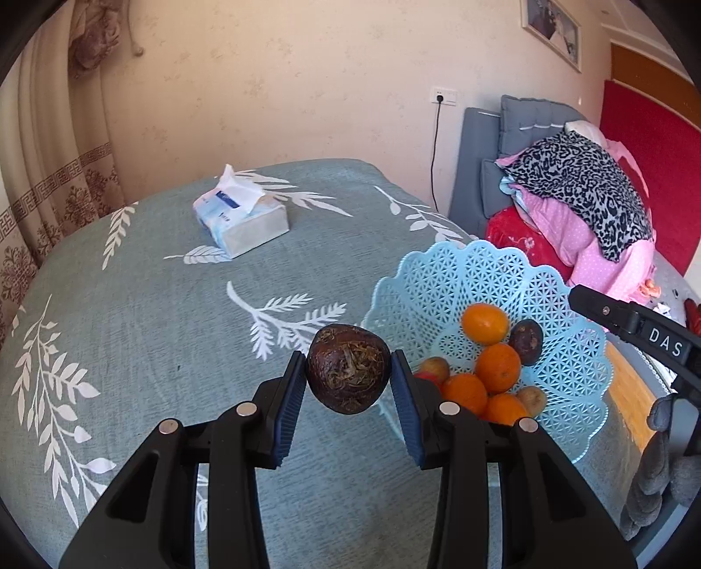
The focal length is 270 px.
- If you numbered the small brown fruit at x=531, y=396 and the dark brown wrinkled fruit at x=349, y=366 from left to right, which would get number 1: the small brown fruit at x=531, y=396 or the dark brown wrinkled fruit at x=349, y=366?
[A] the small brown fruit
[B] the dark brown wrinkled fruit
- [B]
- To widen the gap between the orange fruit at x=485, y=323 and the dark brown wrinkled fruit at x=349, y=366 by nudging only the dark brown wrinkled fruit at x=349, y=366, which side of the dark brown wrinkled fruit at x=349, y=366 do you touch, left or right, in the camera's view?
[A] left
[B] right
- [B]
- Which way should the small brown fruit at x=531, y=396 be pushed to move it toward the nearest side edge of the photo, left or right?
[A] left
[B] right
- [B]
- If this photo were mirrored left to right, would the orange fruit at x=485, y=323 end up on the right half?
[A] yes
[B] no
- [B]
